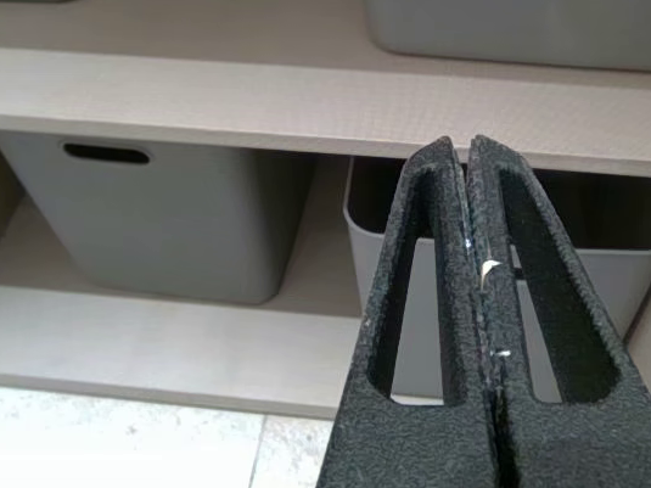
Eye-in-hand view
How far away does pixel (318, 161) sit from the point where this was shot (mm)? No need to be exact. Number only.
1011
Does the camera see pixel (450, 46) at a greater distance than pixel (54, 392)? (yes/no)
No.
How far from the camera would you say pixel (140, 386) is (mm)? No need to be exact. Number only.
892
